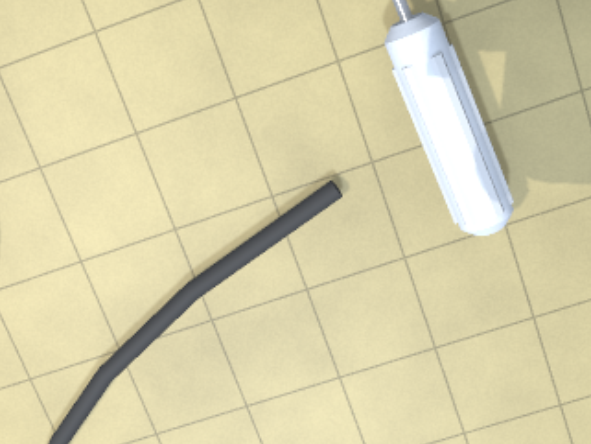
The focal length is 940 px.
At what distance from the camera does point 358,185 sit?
0.254 meters

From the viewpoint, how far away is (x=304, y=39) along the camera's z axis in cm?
24.4

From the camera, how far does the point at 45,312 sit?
26.6cm

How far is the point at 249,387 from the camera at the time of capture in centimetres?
27.2

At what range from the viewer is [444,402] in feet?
0.894

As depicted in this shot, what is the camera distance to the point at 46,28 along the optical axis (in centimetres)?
24.4
